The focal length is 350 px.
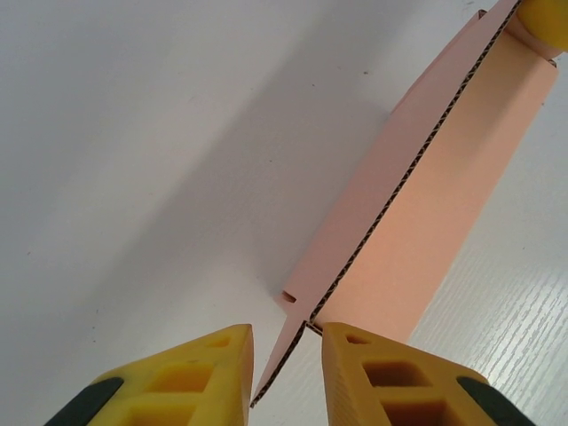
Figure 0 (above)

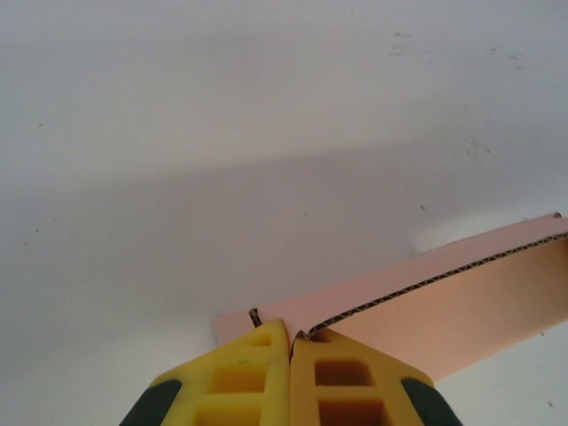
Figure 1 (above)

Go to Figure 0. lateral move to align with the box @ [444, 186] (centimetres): 6.1 to the right
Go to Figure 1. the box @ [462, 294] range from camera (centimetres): 13.5
